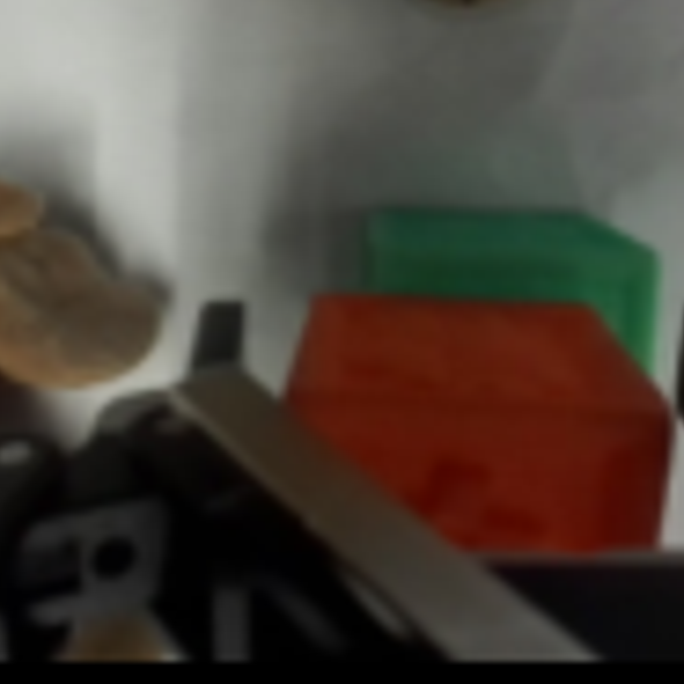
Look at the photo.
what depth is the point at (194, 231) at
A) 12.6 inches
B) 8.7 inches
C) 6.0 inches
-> B
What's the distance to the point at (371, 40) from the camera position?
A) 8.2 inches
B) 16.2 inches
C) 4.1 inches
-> A
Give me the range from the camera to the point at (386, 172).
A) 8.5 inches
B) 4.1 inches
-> A
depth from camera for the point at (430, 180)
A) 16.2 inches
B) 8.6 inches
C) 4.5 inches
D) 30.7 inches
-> B
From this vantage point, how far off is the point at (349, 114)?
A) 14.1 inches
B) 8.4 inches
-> B
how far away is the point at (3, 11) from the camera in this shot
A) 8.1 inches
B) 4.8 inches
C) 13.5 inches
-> A
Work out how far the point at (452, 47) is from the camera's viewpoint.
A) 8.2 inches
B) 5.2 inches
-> A
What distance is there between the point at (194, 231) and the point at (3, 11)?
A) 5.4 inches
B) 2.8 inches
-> B
